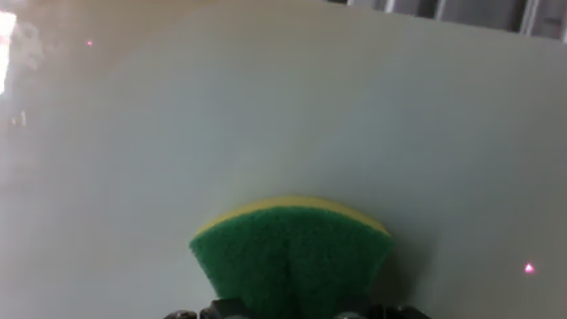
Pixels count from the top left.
> How far from pixel (x=15, y=185) is pixel (x=218, y=259)?
(a) 132 millimeters
(b) 91 millimeters
(a) 132 millimeters
> Between pixel (x=218, y=259) and pixel (x=488, y=88), which is further from where the shot was taken?
(a) pixel (x=218, y=259)
(b) pixel (x=488, y=88)
(b) pixel (x=488, y=88)
> How much distance separates the camera from pixel (x=530, y=246)?
(a) 263 millimeters
(b) 424 millimeters
(a) 263 millimeters
> please estimate depth for pixel (x=24, y=66)
(a) 526 millimeters
(b) 263 millimeters
(b) 263 millimeters
> For the log: distance between pixel (x=442, y=177) and pixel (x=88, y=25)?
(a) 170 millimeters
(b) 98 millimeters
(a) 170 millimeters
> Is the camera more than 100 millimeters away from pixel (x=88, y=25)?
(a) No
(b) Yes
(b) Yes
> Depth reading at pixel (x=442, y=177)?
(a) 149 millimeters
(b) 462 millimeters
(c) 262 millimeters
(c) 262 millimeters
